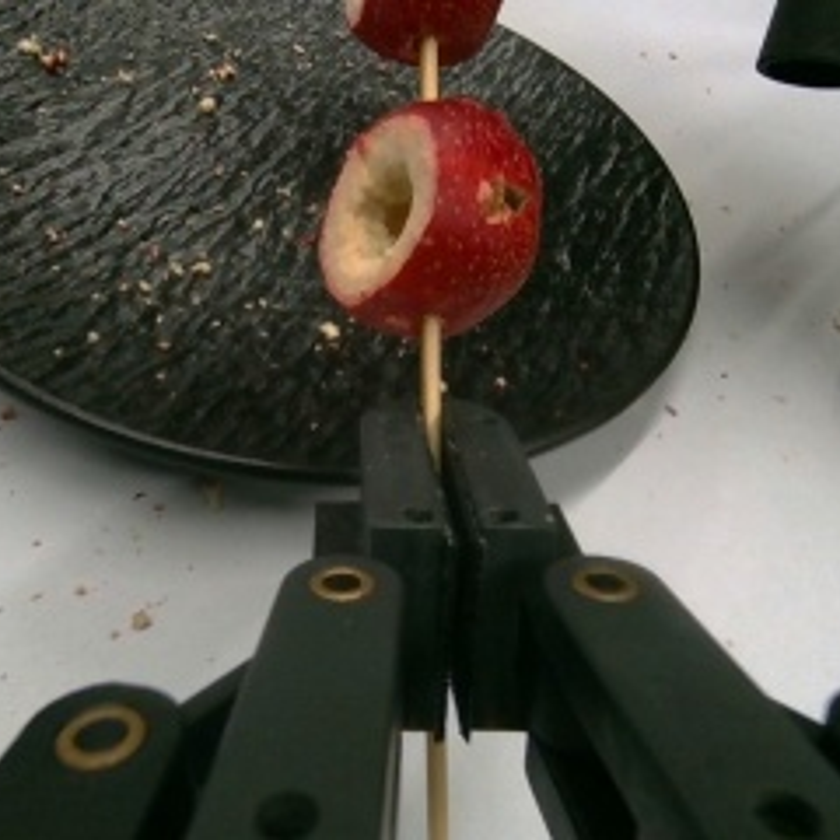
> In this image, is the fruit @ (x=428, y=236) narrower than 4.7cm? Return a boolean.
true
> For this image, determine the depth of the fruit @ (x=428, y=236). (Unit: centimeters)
8.7cm
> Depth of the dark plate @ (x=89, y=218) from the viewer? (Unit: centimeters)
18.1cm
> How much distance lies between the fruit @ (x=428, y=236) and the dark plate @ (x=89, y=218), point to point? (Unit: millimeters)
121mm
